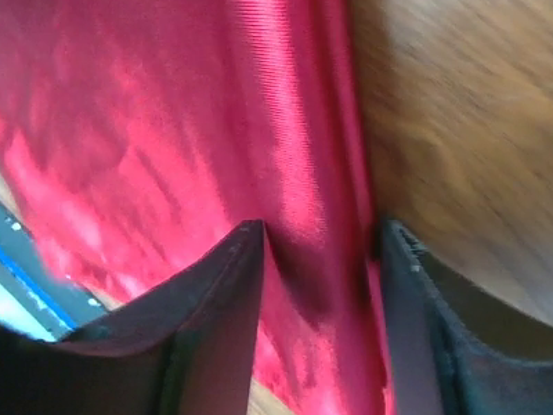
Operator: How much space is there between your fingertips and the red cloth at (130, 18)? Tell me briefly.
Robot: 0.084 m away.
